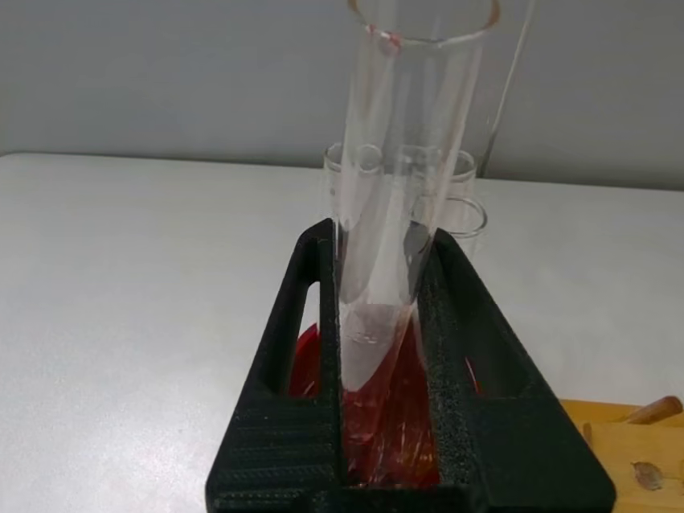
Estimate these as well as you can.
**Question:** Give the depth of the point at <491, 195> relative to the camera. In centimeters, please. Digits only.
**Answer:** 37.2

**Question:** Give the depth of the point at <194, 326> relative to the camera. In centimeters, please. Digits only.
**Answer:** 32.6

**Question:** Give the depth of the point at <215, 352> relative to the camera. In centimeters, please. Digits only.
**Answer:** 31.6

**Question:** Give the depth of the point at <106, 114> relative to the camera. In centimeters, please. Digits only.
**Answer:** 36.1

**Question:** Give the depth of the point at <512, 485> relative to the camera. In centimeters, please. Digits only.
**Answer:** 6.7

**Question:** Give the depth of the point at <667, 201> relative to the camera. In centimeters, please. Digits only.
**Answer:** 36.5

